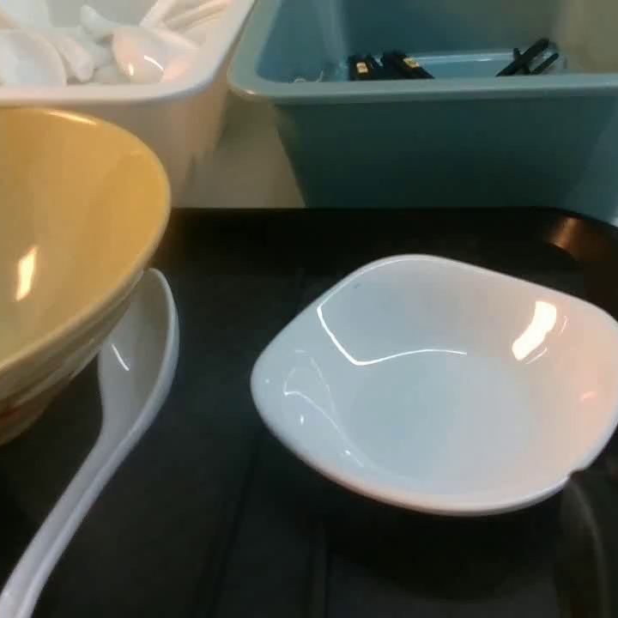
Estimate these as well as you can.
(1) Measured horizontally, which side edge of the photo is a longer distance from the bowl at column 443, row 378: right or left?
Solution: left
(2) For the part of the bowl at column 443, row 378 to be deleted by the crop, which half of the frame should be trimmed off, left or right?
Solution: right
